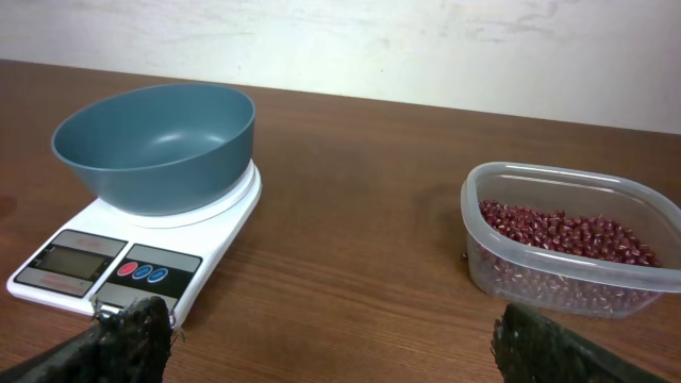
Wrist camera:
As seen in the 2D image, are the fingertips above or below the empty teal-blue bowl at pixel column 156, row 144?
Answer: below
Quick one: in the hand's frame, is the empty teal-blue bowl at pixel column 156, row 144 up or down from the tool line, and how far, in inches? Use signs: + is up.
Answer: -1.6
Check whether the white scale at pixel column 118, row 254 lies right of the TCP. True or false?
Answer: false
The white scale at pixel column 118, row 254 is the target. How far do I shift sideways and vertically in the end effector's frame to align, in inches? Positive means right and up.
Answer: (-7.4, -3.9)
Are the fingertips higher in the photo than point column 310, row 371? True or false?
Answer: true
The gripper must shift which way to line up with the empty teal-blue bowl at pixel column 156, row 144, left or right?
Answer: left
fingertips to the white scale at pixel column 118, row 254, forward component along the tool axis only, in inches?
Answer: 6.7
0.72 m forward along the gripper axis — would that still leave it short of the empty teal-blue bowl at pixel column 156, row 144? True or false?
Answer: false
